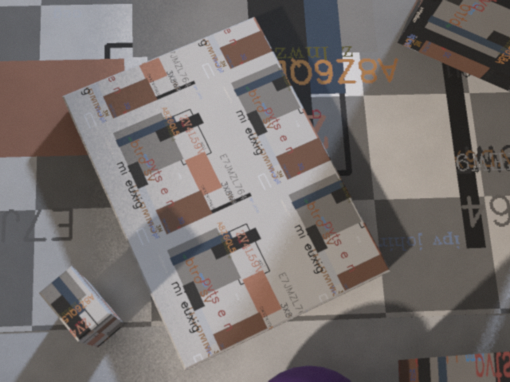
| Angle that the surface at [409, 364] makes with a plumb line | 0 deg |
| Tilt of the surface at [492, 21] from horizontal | 90 deg |
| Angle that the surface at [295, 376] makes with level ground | 64 deg |
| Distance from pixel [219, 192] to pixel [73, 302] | 0.089 metres |
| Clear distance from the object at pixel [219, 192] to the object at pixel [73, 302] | 0.016 metres |
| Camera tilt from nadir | 16 deg |
